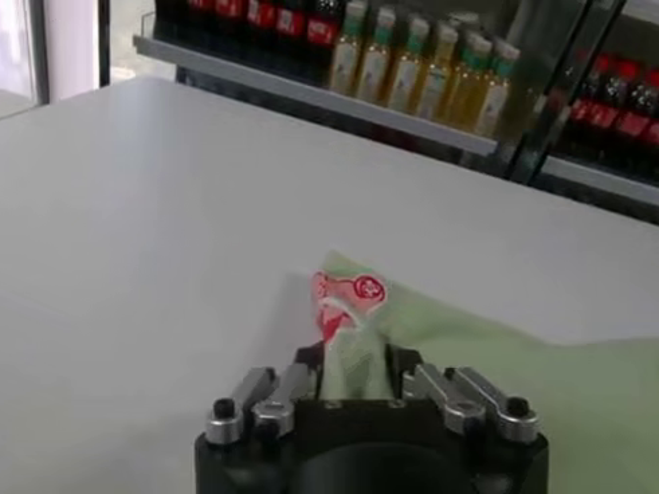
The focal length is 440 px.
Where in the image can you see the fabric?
(353, 369)

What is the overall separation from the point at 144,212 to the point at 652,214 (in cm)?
151.3

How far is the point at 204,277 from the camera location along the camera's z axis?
24.8cm

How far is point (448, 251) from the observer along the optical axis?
1.152 ft

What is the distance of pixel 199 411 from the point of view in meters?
0.181

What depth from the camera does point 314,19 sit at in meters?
0.991

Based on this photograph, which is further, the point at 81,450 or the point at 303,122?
the point at 303,122

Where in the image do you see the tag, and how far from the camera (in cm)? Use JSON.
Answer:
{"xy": [346, 294], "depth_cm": 26.0}

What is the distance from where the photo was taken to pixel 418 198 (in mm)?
420

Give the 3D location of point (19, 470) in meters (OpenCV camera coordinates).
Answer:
(-0.102, 0.074, 0.143)

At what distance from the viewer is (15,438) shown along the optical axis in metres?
0.151

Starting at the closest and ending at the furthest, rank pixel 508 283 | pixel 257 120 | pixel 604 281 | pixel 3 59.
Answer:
pixel 508 283 < pixel 604 281 < pixel 257 120 < pixel 3 59

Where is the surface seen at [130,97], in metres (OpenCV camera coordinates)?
(-0.189, -0.142, 0.422)

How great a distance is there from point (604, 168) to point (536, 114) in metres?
0.275

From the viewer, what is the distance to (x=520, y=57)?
101.3 centimetres

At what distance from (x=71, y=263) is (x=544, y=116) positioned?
0.982 metres

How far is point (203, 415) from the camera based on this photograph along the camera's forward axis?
180 mm

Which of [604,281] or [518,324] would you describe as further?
[604,281]

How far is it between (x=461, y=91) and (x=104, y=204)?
95.3 cm
